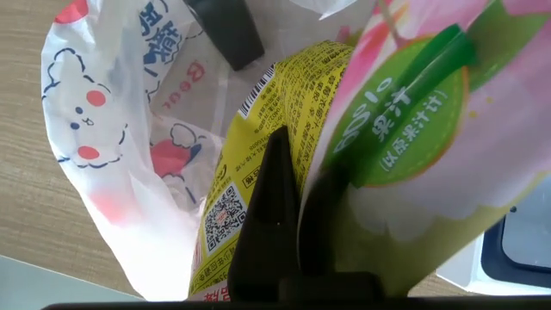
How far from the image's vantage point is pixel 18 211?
0.858ft

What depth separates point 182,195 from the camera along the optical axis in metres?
0.26

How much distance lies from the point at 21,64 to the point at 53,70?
0.14 meters

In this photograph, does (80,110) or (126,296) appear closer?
(80,110)

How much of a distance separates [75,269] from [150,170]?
0.14 metres

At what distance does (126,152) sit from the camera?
0.20 metres

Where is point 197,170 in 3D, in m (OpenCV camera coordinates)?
(-0.071, 0.015, 0.259)

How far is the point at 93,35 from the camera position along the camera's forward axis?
18.2 centimetres

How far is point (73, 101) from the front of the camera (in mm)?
177

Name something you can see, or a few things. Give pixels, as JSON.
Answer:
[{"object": "printed bag", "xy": [113, 147]}, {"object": "packet", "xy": [413, 129]}]

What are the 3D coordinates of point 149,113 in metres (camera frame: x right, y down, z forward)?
(-0.117, -0.038, 0.262)

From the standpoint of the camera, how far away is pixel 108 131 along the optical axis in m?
0.19

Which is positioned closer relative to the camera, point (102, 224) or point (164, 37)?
point (102, 224)

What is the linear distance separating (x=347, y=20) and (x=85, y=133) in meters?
0.23

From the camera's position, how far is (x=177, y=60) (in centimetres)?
27.1

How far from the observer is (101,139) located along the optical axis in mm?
185

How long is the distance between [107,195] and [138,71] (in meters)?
0.11
